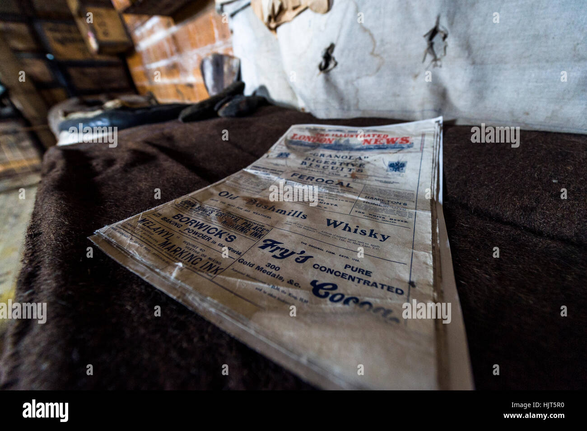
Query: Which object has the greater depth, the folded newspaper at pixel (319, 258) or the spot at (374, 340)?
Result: folded newspaper at pixel (319, 258)
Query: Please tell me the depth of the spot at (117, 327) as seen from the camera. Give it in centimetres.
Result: 17.6
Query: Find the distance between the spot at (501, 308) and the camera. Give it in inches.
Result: 7.4
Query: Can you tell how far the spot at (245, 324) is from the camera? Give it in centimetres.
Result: 16.9
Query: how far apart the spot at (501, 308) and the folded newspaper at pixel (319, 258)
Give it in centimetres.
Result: 13.0
